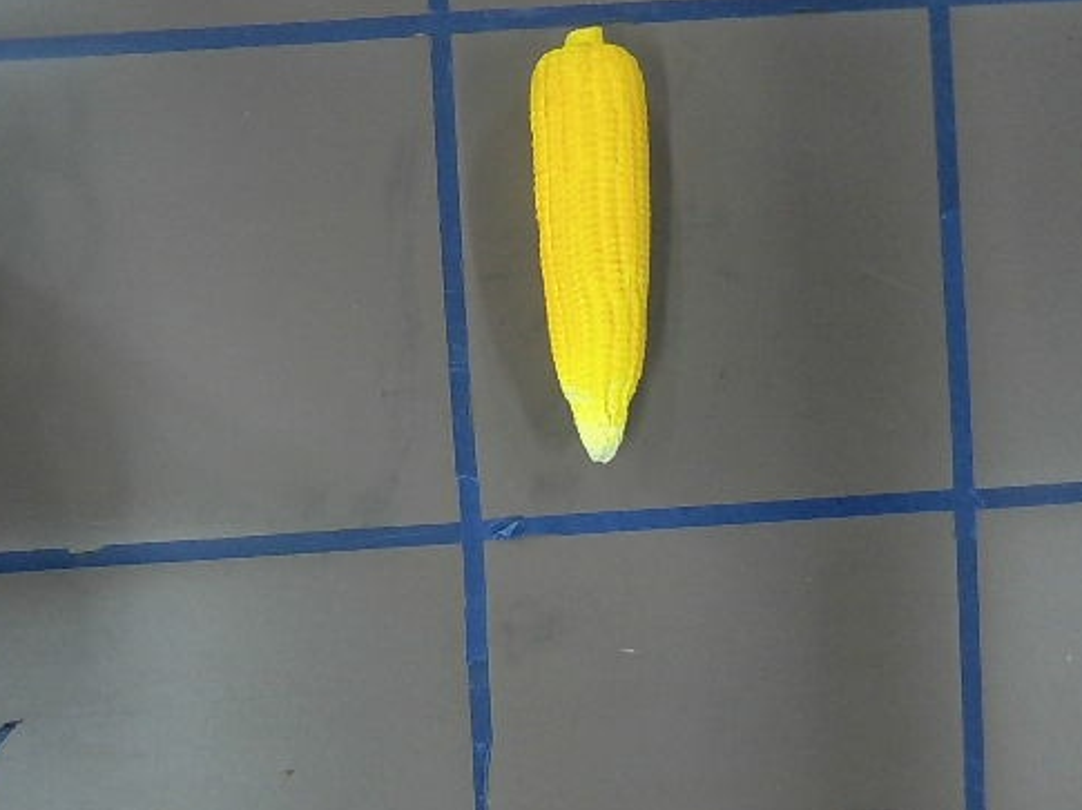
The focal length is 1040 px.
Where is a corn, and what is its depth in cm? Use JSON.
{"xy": [587, 88], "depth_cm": 44.1}
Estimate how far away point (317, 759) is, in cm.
49.2
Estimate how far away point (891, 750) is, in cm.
49.7
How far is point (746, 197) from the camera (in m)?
0.487
